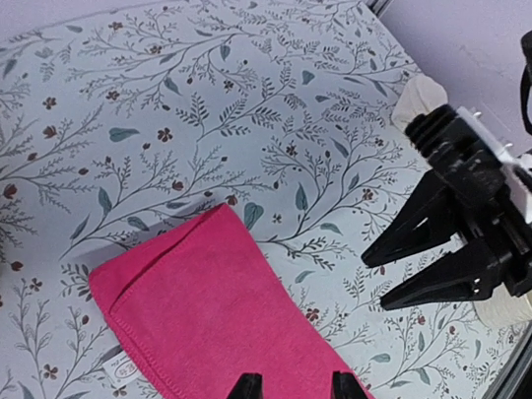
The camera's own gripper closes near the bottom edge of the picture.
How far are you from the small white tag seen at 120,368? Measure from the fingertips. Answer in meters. It's 0.21 m.
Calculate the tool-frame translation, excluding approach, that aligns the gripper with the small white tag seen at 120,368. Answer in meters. Move the gripper 0.14 m to the left and 0.13 m down.
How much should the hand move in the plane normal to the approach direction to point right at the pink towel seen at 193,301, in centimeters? The alignment correction needed for the pink towel seen at 193,301 in the tool frame is 9 cm to the left and 9 cm down.
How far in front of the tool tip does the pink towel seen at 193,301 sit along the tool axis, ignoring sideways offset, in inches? 6 in forward.
